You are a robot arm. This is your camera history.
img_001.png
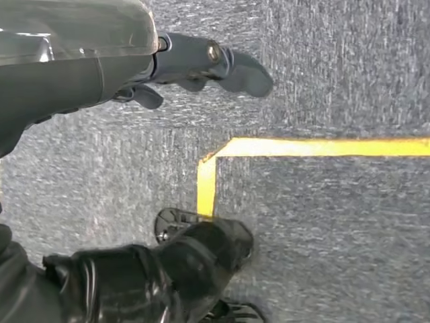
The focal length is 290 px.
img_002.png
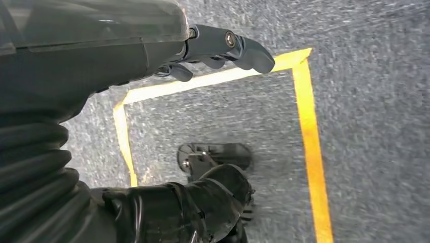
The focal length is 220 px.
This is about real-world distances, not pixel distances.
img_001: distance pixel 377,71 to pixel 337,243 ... 10.6 cm
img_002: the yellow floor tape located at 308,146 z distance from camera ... 21.2 cm
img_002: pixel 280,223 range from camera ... 23.2 cm
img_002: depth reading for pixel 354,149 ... 19.9 cm
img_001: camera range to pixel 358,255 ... 18.5 cm
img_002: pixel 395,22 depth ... 17.6 cm
